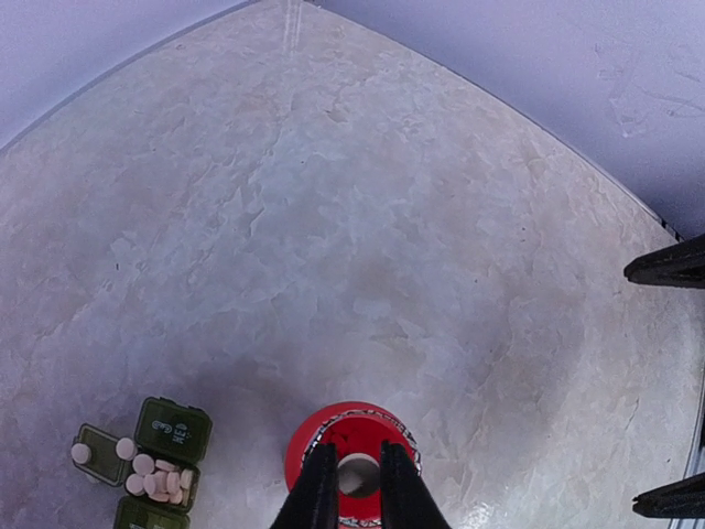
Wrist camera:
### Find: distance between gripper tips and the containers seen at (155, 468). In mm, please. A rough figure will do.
142 mm in a straight line.

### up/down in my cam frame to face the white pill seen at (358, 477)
Down, as the camera sees it.

